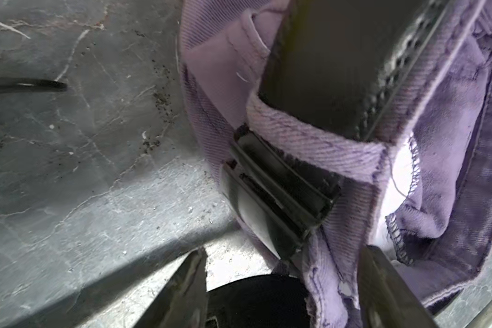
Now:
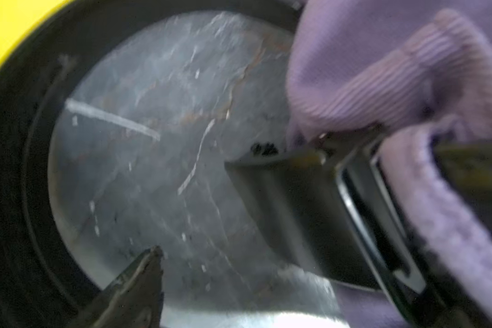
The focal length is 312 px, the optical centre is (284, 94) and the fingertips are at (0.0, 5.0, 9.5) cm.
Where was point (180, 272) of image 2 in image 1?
[46, 156]
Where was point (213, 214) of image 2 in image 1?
[83, 108]
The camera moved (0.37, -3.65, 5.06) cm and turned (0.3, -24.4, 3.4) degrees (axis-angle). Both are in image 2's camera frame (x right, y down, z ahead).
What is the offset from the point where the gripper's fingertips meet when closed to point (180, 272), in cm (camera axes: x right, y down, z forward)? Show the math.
In image 1: (46, 156)
Lens distortion: small
With the camera's turn undone = (46, 156) rotated by (-0.3, 24.4, -3.4) degrees = (215, 154)
Disparity in y = 154 - 272 = -118 px
Pixels from centre = 154 - 94 = 60 px
Depth = (focal length * move down - pixels from centre * move ahead) / disparity = (312 * (-3.65) - 60 * 5.06) / (-118) = (-1138.8 - 303.6) / (-118) = -1442.4 / (-118) = 12.2 cm
Right of the camera: about -4.1 cm
Down from the camera: about 6.5 cm
From the fingertips = (right, down, depth) - fingertips = (-4.1, 6.5, 12.2) - (0.0, 5.0, 9.5) = (-4.1, 1.5, 2.7) cm
Between the fingers? no
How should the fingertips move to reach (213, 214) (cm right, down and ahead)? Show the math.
In image 1: (83, 108)
Lens distortion: small
With the camera's turn undone = (83, 108) rotated by (-0.3, 24.4, -3.4) degrees = (239, 114)
Disparity in y = 114 - 214 = -100 px
Pixels from centre = 114 - 94 = 20 px
Depth = (focal length * move down - pixels from centre * move ahead) / disparity = (312 * (-3.65) - 20 * 5.06) / (-100) = (-1138.8 - 101.2) / (-100) = -1240 / (-100) = 12.4 cm
Right of the camera: about -2.9 cm
Down from the camera: about 4.5 cm
From the fingertips = (right, down, depth) - fingertips = (-2.9, 4.5, 12.4) - (0.0, 5.0, 9.5) = (-2.9, -0.5, 2.9) cm
Between the fingers? no
